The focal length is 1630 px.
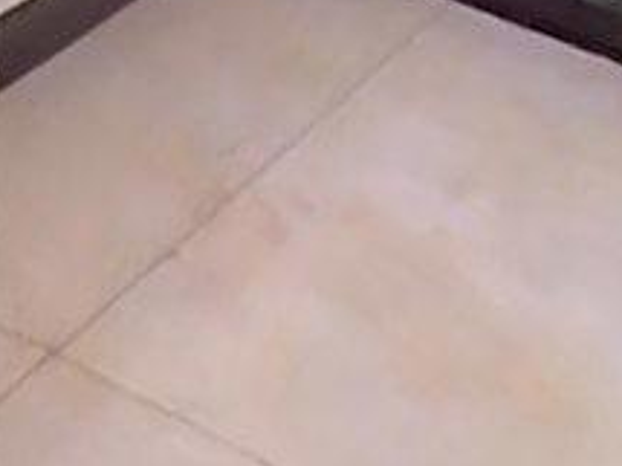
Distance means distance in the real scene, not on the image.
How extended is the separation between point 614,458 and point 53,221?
58.3cm

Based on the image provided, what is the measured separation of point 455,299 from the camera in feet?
5.527

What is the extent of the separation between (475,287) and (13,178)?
48.4 centimetres

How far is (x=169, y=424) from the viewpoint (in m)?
1.514

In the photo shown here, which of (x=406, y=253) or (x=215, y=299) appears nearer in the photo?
(x=215, y=299)

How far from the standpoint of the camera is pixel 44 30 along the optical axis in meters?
1.632

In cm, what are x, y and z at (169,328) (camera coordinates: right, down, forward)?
(-13.2, 8.9, 151.9)

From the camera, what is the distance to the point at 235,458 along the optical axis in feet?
4.889

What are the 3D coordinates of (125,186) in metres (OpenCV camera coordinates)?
(-0.182, -0.046, 1.603)

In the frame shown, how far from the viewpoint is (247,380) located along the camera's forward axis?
1.493m

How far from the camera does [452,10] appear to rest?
193.7 cm

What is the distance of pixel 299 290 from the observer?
4.899 ft

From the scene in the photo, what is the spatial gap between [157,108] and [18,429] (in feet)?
1.135

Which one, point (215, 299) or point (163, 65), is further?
point (163, 65)

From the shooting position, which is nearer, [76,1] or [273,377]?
[273,377]

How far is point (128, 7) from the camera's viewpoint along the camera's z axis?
1.676 m

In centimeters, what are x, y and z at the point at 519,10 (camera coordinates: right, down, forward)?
(26.8, -28.7, 210.7)

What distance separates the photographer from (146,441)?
1.533 meters

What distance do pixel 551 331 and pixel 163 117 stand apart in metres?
0.442

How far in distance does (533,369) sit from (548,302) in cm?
7.1

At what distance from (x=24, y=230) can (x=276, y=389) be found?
31.0cm
